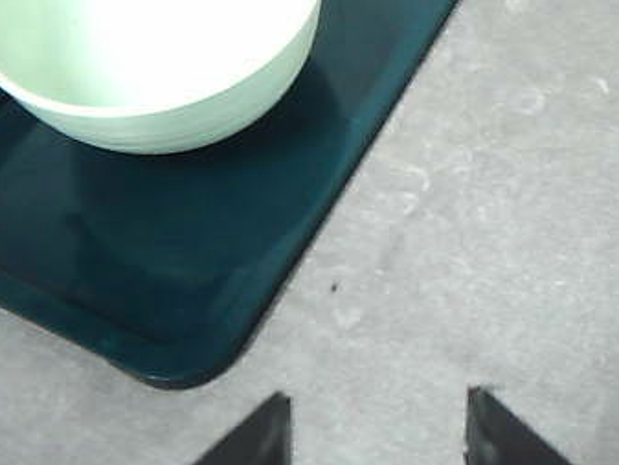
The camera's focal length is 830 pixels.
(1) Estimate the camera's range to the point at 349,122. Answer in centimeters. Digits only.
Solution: 34.3
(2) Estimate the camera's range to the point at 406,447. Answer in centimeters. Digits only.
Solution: 27.7
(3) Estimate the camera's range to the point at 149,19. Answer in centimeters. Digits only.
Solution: 36.8
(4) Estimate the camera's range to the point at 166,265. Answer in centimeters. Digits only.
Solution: 31.8
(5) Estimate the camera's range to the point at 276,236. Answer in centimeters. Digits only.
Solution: 31.9
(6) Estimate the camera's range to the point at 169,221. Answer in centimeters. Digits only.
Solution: 32.9
